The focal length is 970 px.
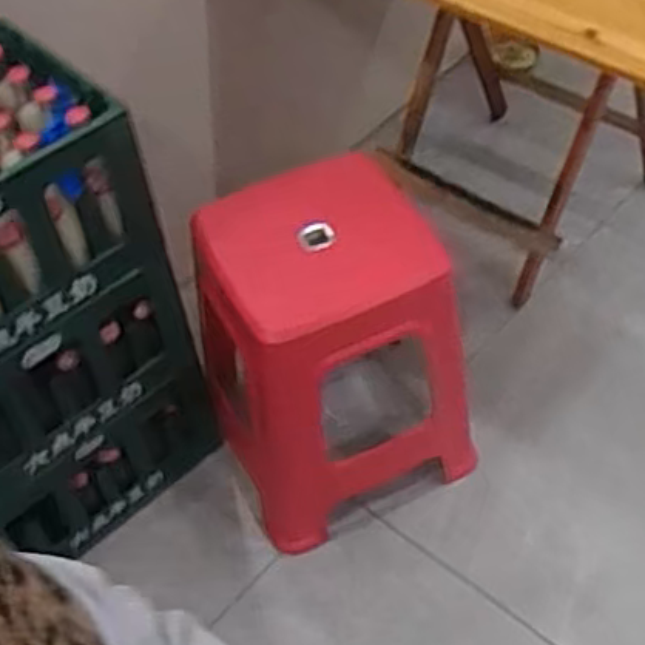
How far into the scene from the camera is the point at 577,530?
4.935ft

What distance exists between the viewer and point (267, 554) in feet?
4.949

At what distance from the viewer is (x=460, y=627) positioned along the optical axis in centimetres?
143.4

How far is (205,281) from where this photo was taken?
1.294 metres

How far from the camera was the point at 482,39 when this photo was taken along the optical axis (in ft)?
6.806

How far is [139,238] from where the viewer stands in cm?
127.7

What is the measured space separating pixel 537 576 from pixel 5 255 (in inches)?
35.14

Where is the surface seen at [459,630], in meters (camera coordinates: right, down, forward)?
(0.203, 0.457, 1.433)

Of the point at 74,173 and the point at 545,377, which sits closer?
the point at 74,173

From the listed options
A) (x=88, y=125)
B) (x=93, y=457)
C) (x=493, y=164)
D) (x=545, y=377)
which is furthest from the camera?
(x=493, y=164)

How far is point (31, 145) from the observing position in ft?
3.744

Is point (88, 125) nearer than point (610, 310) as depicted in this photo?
Yes

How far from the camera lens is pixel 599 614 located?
1.416 meters

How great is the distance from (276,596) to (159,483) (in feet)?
0.883

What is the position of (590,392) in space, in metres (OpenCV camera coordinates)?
(0.458, 0.120, 1.658)

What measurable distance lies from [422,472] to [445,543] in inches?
4.56

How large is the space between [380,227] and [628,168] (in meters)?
0.867

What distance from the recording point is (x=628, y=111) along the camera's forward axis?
1.819 m

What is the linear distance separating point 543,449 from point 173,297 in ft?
2.163

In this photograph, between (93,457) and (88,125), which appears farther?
(93,457)

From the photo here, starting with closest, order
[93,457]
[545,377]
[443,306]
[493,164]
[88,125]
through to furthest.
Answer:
[88,125] < [443,306] < [93,457] < [545,377] < [493,164]

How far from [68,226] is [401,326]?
0.444 m

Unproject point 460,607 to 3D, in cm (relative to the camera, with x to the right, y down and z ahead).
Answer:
(20.8, 42.9, 145.3)
